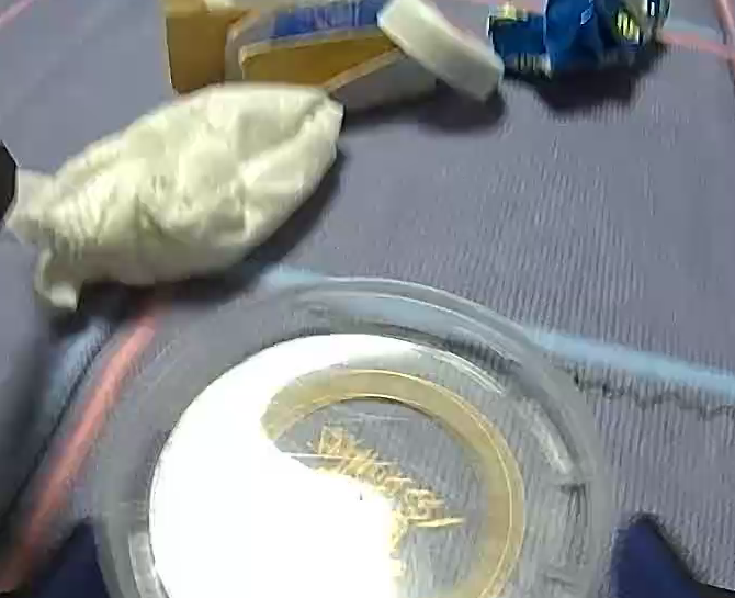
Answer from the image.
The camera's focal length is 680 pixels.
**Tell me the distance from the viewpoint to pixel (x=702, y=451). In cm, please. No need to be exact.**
around 13 centimetres

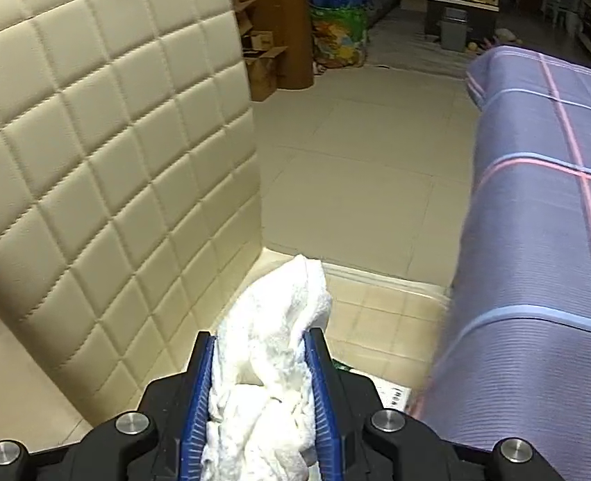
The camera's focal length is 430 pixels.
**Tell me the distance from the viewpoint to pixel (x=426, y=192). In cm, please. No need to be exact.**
around 158 centimetres

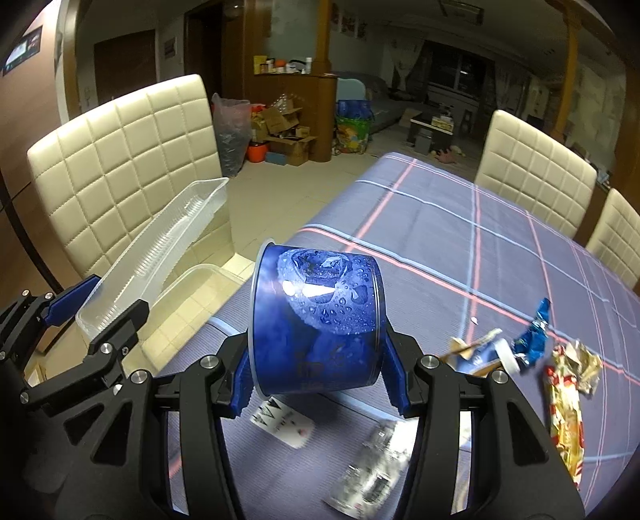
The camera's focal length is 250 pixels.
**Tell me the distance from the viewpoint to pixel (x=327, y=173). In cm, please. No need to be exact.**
around 213 centimetres

